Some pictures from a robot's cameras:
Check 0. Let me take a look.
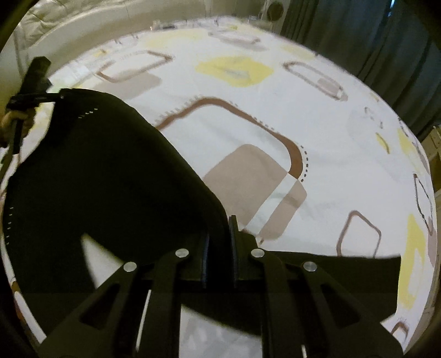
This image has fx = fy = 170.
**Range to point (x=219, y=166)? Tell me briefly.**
Depth: 23.3 cm.

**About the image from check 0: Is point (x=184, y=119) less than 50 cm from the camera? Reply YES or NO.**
YES.

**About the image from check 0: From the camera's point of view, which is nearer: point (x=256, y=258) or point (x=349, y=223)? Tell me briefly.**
Closer: point (x=256, y=258)

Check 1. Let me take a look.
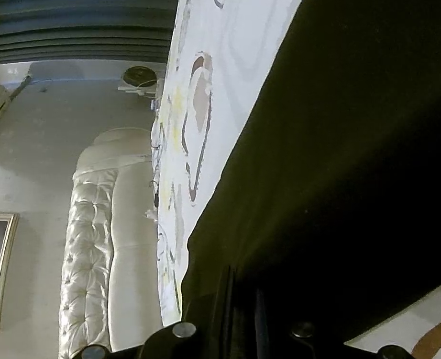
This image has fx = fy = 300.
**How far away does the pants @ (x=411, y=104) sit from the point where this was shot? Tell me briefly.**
Roughly 7.7 cm.

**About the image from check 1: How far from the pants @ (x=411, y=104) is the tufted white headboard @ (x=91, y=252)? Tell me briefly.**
roughly 165.2 cm

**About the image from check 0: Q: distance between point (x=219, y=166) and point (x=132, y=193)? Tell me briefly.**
That's roughly 12.8 cm.

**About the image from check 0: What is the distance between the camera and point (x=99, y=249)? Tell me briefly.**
Maybe 15.0 cm.

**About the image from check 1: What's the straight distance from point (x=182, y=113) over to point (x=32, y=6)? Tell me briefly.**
About 301.0 cm apart.

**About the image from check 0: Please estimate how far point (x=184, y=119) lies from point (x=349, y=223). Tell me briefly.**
Somewhere around 32.7 cm.

